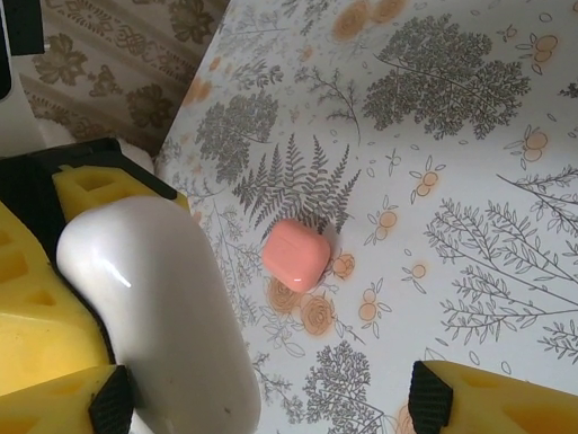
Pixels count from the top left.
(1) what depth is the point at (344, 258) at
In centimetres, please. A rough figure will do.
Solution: Somewhere near 31 centimeters.
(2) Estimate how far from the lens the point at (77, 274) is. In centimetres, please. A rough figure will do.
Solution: 9 centimeters, roughly.
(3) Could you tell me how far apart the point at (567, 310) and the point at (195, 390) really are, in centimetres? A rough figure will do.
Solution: It comes to 19 centimeters.
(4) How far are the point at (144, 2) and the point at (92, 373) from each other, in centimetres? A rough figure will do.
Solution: I'd say 64 centimeters.
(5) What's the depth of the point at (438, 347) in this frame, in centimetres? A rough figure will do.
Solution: The camera is 24 centimeters from the point at (438, 347).
